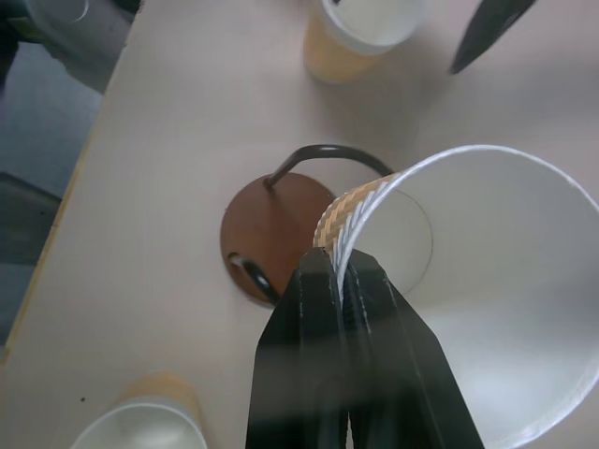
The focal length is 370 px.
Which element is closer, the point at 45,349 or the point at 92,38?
the point at 45,349

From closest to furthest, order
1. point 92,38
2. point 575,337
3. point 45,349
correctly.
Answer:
1. point 575,337
2. point 45,349
3. point 92,38

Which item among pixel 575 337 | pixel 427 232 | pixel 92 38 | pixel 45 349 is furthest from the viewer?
pixel 92 38

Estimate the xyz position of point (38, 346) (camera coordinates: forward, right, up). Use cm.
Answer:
(25.9, -18.1, -8.5)

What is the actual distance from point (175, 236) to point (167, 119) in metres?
0.090

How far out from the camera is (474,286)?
0.122 m

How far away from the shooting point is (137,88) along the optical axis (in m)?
0.279

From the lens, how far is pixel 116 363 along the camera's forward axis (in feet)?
0.884

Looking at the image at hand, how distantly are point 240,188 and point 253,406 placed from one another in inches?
9.60

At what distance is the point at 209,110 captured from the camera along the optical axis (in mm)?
291

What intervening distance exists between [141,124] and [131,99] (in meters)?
0.020

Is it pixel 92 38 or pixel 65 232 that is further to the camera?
pixel 92 38

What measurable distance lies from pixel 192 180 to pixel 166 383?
0.488 feet

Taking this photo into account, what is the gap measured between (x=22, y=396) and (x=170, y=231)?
150mm

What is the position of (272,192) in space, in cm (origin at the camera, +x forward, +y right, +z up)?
(29.5, -1.8, 2.7)

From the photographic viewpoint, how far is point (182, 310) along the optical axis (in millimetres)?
281

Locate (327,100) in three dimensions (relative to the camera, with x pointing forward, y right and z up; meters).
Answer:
(0.314, 0.027, 0.107)

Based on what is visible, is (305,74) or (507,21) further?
(305,74)

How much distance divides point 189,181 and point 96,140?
0.072m

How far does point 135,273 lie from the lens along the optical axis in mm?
274

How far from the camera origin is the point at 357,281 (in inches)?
2.88

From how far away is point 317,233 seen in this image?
0.115 metres

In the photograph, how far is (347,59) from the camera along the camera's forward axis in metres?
0.261
